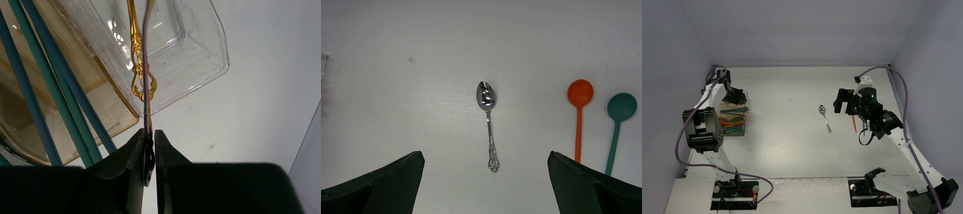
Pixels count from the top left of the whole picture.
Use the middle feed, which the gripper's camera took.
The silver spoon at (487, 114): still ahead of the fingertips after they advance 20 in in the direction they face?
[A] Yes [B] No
[B]
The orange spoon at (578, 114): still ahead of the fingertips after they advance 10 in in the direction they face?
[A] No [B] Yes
[A]
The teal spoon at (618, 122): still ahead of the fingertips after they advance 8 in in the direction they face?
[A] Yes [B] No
[B]
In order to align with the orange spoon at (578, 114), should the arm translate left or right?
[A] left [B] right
[B]
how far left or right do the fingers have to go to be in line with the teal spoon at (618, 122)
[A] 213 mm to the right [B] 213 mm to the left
[A]
